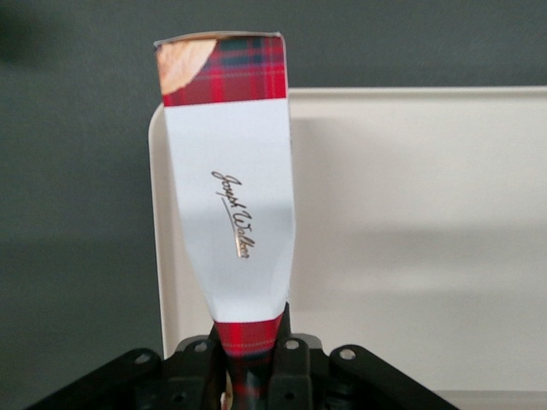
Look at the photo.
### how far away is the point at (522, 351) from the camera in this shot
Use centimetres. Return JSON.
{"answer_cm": 27.7}

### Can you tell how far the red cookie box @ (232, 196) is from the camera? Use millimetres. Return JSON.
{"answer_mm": 102}

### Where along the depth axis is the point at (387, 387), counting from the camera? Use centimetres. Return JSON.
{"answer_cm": 9.2}

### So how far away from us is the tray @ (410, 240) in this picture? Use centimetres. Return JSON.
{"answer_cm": 26.5}

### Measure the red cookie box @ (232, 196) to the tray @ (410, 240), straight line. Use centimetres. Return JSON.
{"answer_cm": 20.5}

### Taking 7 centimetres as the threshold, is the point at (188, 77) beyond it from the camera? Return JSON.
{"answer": true}

